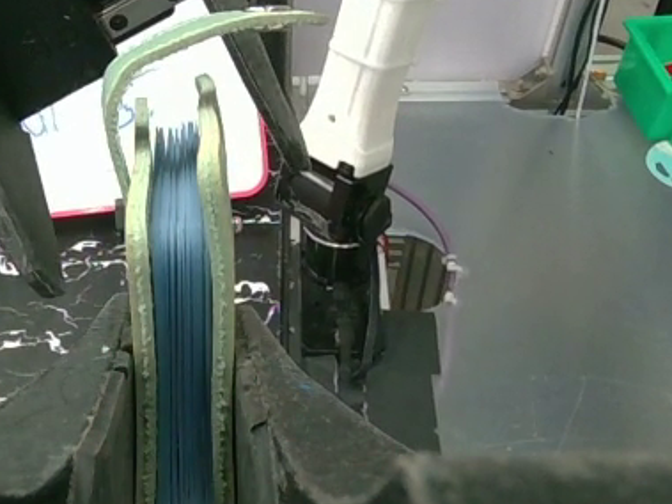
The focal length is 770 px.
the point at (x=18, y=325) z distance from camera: 67 centimetres.
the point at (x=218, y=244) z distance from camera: 11 centimetres.
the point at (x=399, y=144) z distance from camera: 86 centimetres.
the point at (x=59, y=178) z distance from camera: 72 centimetres.
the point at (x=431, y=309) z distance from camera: 71 centimetres.
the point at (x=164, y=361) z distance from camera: 11 centimetres.
